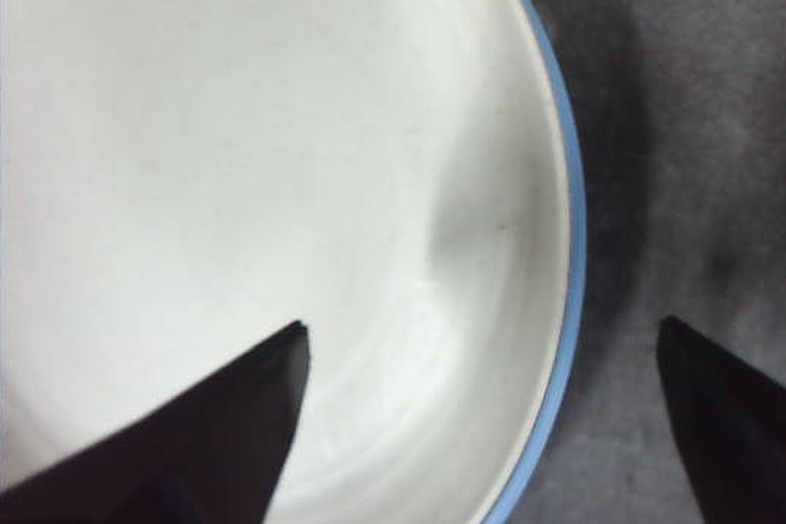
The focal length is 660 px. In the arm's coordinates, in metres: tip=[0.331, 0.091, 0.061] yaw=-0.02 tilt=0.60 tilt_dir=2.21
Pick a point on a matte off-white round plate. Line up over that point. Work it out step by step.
Matte off-white round plate: at (284, 106)
Spot straight below the gripper: (517, 330)
Error right in the image ≈ -0.068 m
Error up in the image ≈ 0.054 m
Image right, in the arm's axes = (cos(yaw), sin(yaw)) = (cos(-0.02), sin(-0.02)) = (1.000, -0.020)
Image up, in the arm's axes = (-sin(yaw), cos(yaw)) = (0.020, 1.000)
Move = error right × image right + error up × image up = -0.068 × (1.000, -0.020) + 0.054 × (0.020, 1.000) = (-0.067, 0.055) m
Target = tip + move = (0.331, 0.091) + (-0.067, 0.055) = (0.264, 0.146) m
Length of the move = √((-0.067)² + 0.055²) = 0.087 m
Lined up to begin with (within 0.02 m)? 0.087 ≥ 0.02, so no
